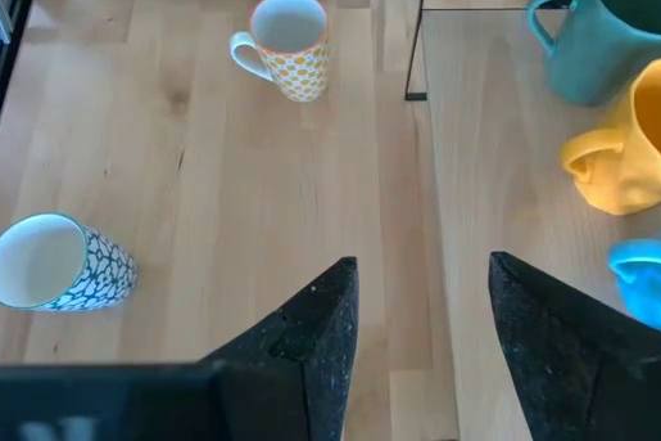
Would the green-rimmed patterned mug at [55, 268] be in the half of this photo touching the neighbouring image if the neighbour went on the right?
no
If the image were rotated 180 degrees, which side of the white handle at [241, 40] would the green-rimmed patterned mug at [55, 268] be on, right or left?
right
